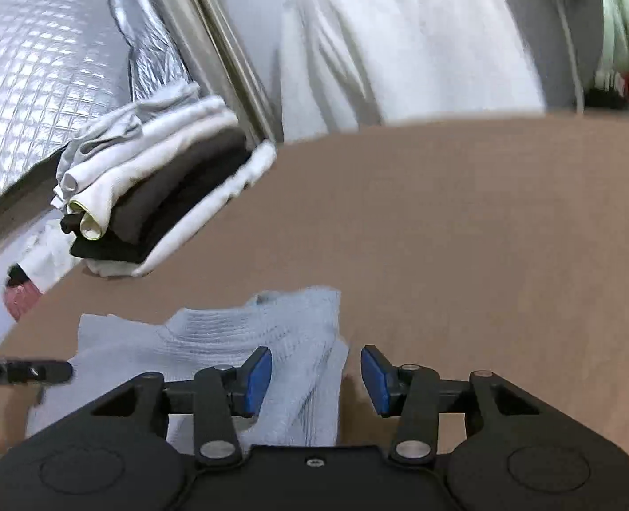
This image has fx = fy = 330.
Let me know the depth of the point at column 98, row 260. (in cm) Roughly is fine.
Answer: 51
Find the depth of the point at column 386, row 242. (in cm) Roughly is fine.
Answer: 31
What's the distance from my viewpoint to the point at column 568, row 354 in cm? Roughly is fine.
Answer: 14
